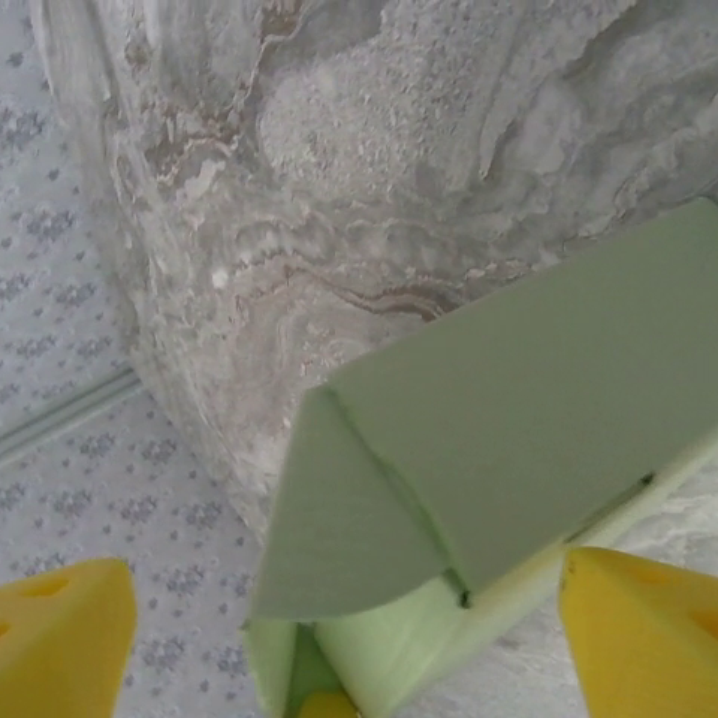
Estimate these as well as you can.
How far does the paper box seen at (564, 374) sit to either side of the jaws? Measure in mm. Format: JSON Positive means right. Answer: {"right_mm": 36}
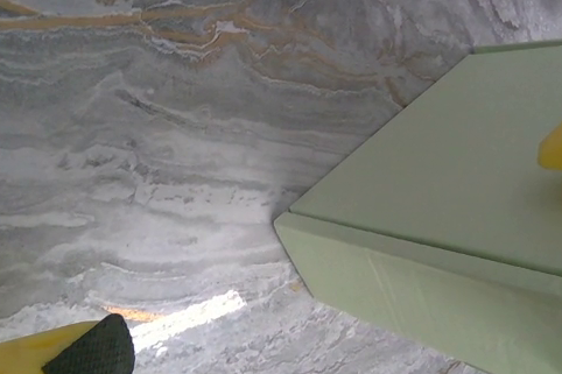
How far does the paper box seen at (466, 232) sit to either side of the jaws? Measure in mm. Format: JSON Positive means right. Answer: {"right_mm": 31}
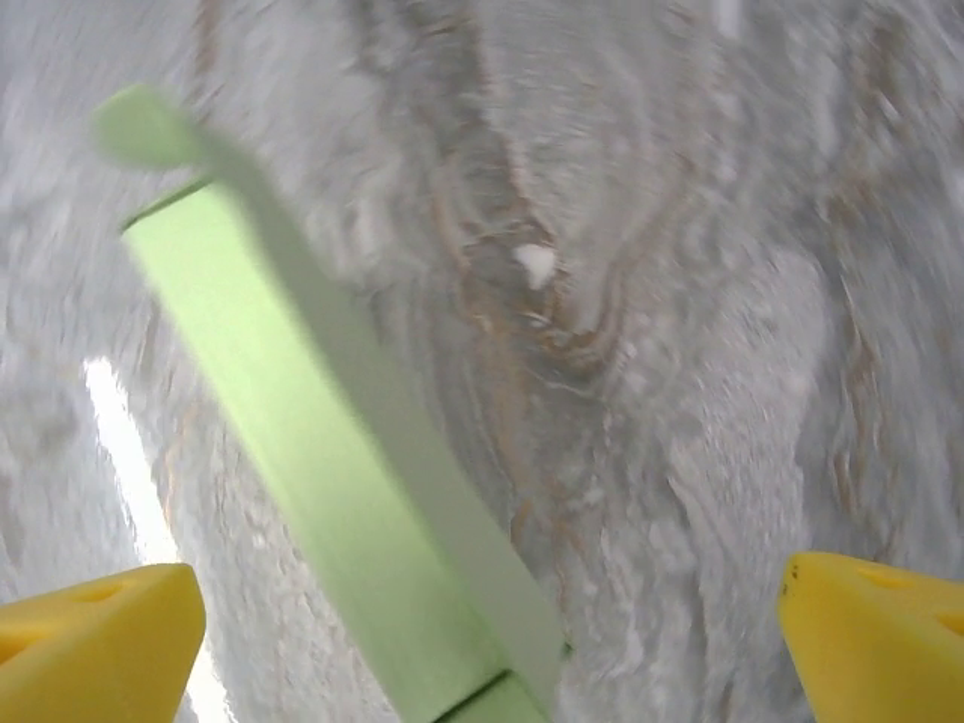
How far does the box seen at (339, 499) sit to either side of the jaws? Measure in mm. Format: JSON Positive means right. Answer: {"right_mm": -34}
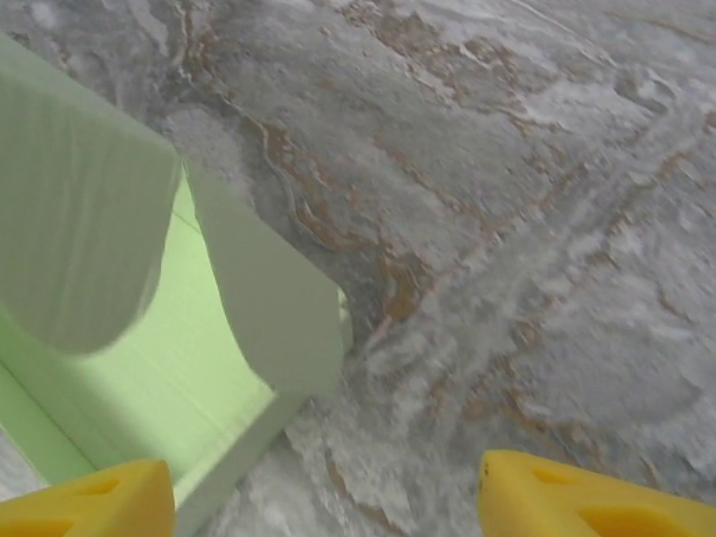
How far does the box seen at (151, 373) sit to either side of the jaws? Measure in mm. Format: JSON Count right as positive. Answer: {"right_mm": -69}
